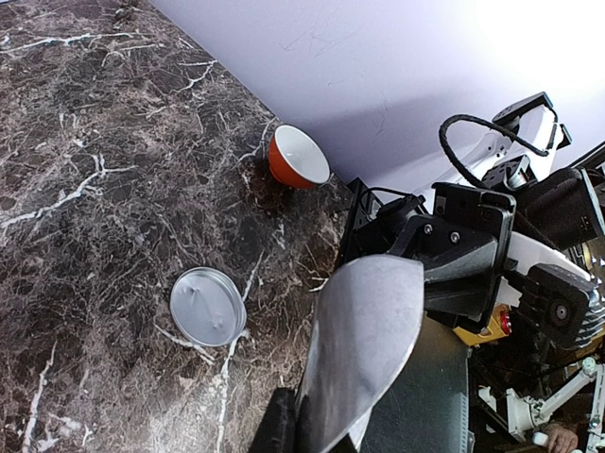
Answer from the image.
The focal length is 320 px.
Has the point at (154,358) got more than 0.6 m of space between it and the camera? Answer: no
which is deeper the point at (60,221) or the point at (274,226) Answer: the point at (274,226)
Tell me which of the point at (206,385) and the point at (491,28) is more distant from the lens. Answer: the point at (491,28)
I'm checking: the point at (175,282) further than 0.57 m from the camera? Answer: no
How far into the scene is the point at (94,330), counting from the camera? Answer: 0.235 m
